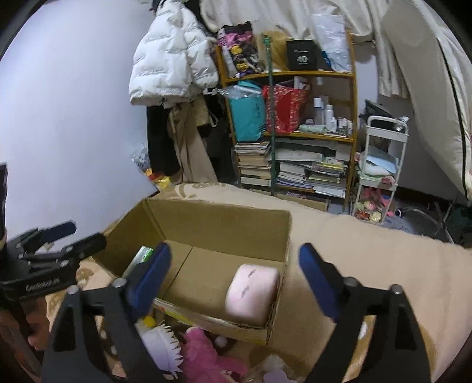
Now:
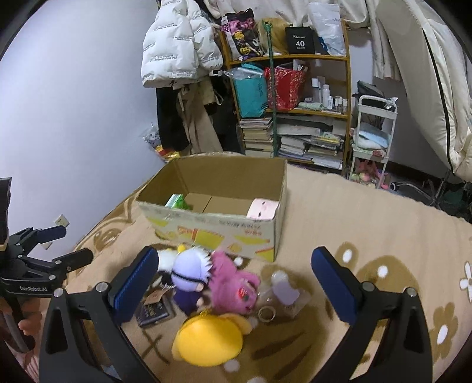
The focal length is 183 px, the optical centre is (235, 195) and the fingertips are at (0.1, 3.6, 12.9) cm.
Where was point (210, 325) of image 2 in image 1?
out of view
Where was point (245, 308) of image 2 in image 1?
out of view
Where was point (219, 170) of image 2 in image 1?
[201, 218]
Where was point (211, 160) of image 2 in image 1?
[190, 206]
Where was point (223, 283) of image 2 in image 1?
[199, 375]
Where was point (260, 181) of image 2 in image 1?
[252, 238]
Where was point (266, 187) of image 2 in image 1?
[261, 244]
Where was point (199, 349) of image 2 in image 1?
out of view
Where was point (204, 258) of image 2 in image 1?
[173, 349]
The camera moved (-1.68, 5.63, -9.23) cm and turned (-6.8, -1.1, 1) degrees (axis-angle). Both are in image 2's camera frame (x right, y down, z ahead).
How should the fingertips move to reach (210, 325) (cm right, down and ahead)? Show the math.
In image 1: out of view, so can't triangulate
Depth ≈ 18.5 cm
Right of the camera ≈ -3.1 cm
Down from the camera ≈ 16.3 cm
From the fingertips = (right, down, depth) - fingertips = (-3.1, 16.3, 18.5) - (0.1, 3.6, 12.9) = (-3.2, 12.7, 5.6) cm
Between the fingers? no
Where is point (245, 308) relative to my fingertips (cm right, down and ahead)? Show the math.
In image 1: out of view, so can't triangulate
Depth ≈ 20.9 cm
Right of the camera ≈ 1.4 cm
Down from the camera ≈ 15.1 cm
From the fingertips = (right, down, depth) - fingertips = (1.4, 15.1, 20.9) - (0.1, 3.6, 12.9) = (1.3, 11.5, 8.0) cm
Between the fingers? no
